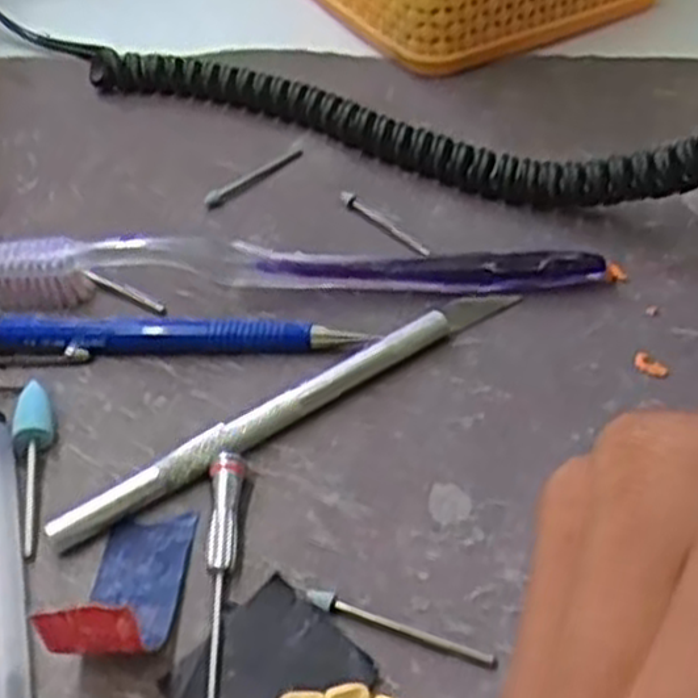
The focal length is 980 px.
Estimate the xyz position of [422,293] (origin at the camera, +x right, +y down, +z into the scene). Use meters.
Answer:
(0.022, -0.016, 0.287)

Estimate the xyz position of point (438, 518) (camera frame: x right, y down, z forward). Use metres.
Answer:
(0.021, 0.040, 0.235)

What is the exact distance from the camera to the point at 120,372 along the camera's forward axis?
278 millimetres

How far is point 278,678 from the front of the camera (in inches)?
8.41

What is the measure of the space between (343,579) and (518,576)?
39mm

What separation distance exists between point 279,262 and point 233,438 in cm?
6.3

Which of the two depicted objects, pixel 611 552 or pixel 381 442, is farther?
pixel 381 442

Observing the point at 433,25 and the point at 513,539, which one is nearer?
the point at 513,539

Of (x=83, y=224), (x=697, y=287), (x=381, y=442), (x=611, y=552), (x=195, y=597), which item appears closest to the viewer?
(x=611, y=552)

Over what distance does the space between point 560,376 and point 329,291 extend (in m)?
0.072

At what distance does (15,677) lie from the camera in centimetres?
21.3

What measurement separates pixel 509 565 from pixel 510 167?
13.7 centimetres

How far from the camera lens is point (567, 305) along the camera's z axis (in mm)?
282

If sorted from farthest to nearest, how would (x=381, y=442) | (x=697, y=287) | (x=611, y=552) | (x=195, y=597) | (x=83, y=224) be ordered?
(x=83, y=224) > (x=697, y=287) > (x=381, y=442) > (x=195, y=597) > (x=611, y=552)

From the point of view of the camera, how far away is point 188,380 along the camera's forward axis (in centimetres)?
27.3

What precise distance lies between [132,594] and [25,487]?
4.3cm

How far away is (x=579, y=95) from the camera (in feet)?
1.183

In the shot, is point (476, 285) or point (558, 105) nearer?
point (476, 285)

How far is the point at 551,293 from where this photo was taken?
285 millimetres

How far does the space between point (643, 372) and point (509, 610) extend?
7.9 cm

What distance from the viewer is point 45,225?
32.7 cm

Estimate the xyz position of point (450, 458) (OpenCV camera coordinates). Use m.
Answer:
(0.025, 0.027, 0.247)

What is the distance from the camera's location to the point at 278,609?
222mm
